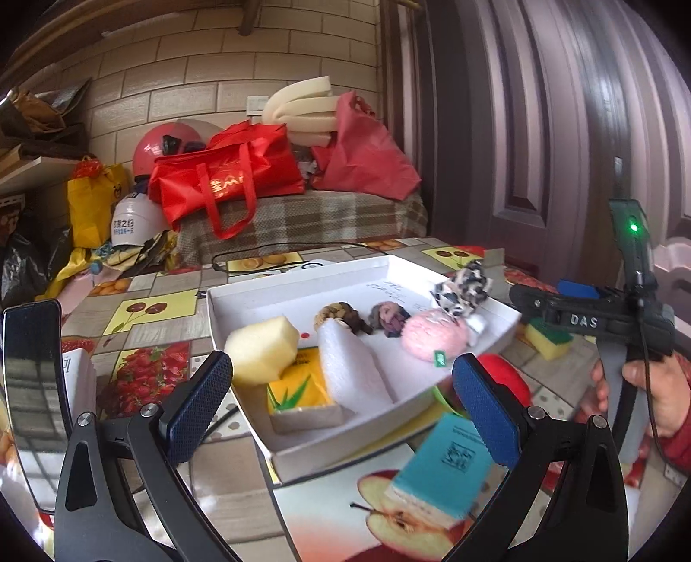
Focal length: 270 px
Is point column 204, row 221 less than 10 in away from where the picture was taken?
no
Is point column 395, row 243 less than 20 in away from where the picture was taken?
no
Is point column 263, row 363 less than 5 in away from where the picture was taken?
no
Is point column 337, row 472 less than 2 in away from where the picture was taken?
no
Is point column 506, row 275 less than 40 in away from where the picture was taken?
yes
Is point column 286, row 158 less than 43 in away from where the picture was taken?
yes
